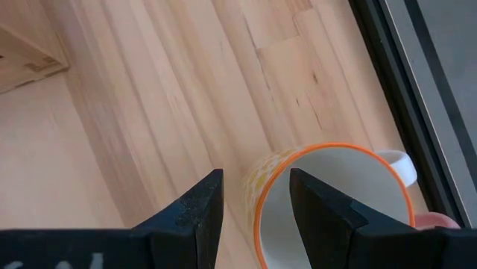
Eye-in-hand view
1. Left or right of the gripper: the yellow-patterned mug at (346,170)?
Right.
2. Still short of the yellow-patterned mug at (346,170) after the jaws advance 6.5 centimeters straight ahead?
No.
